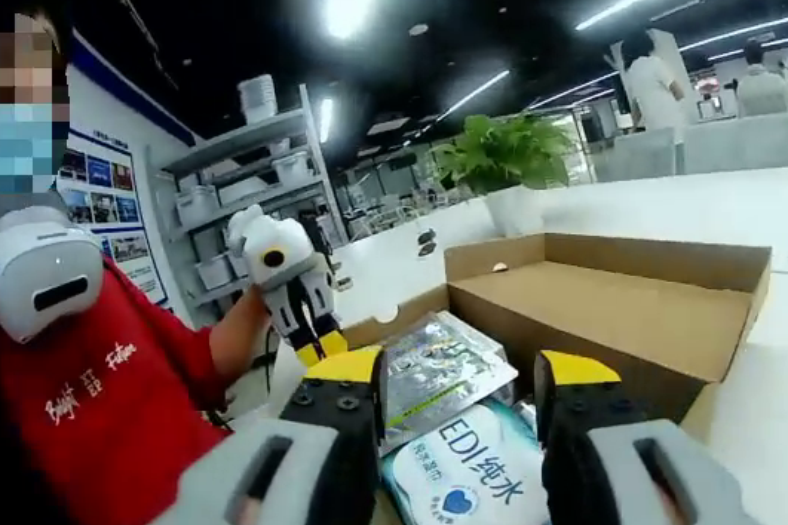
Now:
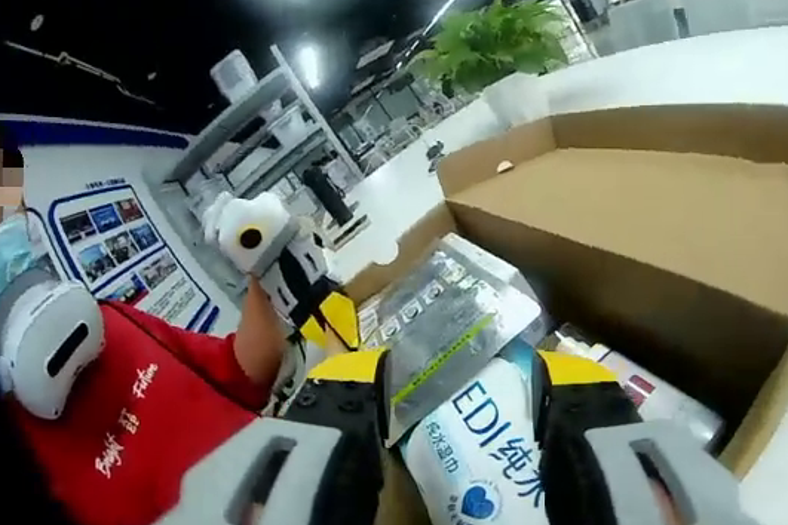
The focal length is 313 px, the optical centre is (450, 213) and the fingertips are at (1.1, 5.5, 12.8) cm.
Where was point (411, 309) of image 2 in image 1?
[404, 362]
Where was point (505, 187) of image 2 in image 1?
[496, 281]
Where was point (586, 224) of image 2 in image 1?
[562, 317]
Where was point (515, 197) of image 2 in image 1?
[506, 293]
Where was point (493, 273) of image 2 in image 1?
[480, 345]
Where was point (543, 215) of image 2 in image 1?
[528, 308]
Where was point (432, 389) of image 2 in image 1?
[421, 421]
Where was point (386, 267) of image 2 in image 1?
[384, 325]
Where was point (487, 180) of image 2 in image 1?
[484, 274]
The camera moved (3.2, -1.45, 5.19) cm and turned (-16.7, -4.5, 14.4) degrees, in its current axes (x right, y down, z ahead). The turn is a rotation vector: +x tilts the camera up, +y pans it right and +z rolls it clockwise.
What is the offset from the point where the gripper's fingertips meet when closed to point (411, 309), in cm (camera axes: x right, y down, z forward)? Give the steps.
Same point in image 1: (404, 362)
Lens distortion: small
Corrected for the turn = (404, 362) rotated by (16.7, 4.5, -14.4) degrees = (456, 265)
Parallax in x = 456 − 411 = 45 px
Pixels from centre = 456 − 450 = 6 px
Depth = (focal length × move right − pixels from centre × move ahead) ÷ parallax = (313 × 3.2 − 6 × 5.19) ÷ 45 = (1001.6 − 31.14) ÷ 45 = 970.46 ÷ 45 = 21.6 cm
Right of the camera ≈ -2.8 cm
Down from the camera ≈ 6.8 cm
Offset = (right, down, depth) − fingertips = (-2.8, 6.8, 21.6) − (1.1, 5.5, 12.8) = (-3.9, 1.3, 8.8) cm
Between the fingers? no
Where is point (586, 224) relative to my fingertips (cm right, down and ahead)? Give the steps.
Same point in image 1: (562, 317)
Lens distortion: too large to triangulate
Estimated depth ≈ 15.2 cm
Right of the camera ≈ 7.1 cm
Down from the camera ≈ 0.6 cm
Offset = (right, down, depth) − fingertips = (7.1, 0.6, 15.2) − (1.1, 5.5, 12.8) = (6.0, -4.9, 2.4) cm
Between the fingers? no
